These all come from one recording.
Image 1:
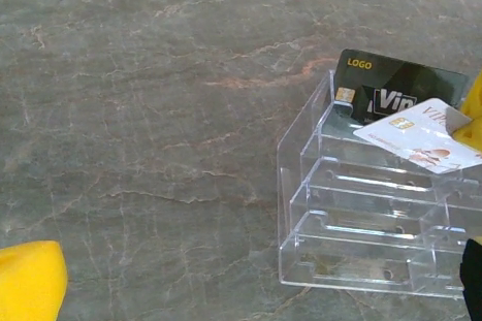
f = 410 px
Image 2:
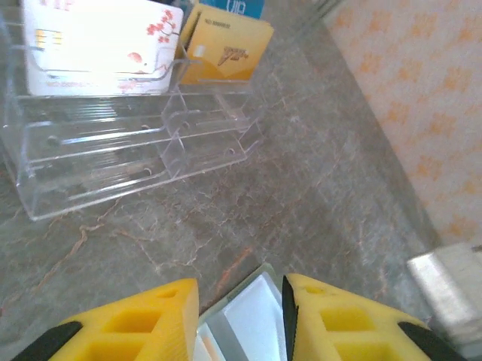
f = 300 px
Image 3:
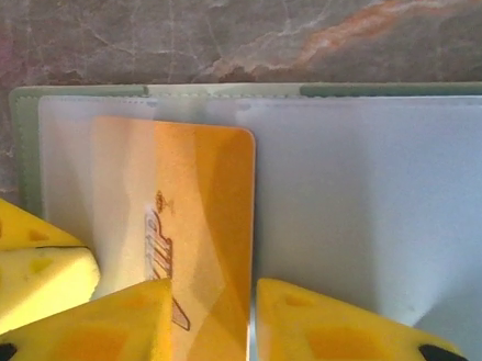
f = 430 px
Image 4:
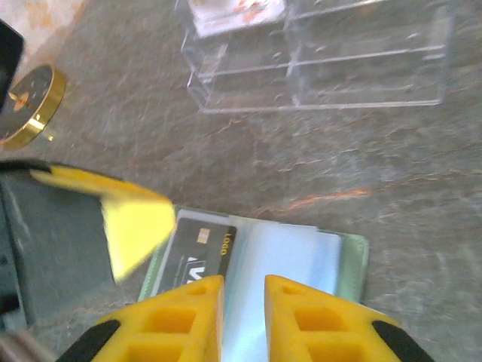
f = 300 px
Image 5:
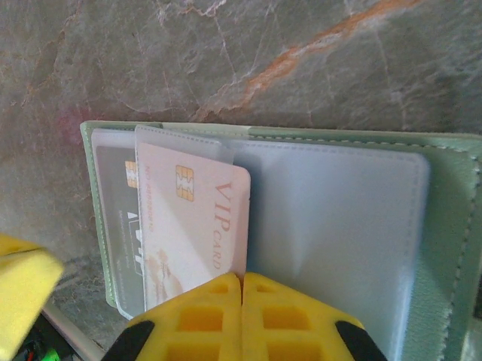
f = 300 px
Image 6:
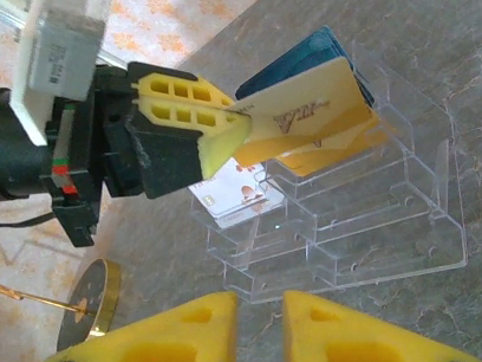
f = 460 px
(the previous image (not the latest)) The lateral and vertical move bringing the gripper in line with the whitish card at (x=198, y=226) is 1.5 centimeters to the left and 1.5 centimeters up.
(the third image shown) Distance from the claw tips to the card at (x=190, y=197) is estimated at 2.3 centimeters.
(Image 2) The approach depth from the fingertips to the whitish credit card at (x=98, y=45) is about 9.8 centimeters.
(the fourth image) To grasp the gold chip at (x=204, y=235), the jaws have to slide left.
